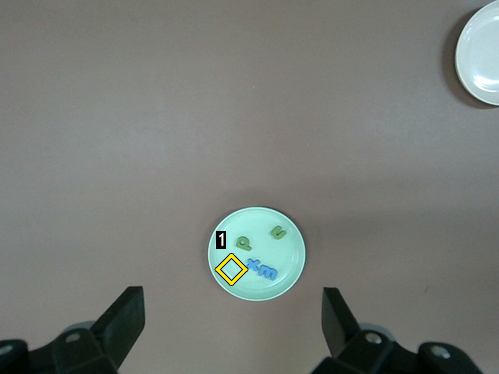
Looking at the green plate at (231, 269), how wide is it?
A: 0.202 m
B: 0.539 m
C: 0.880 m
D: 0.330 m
A
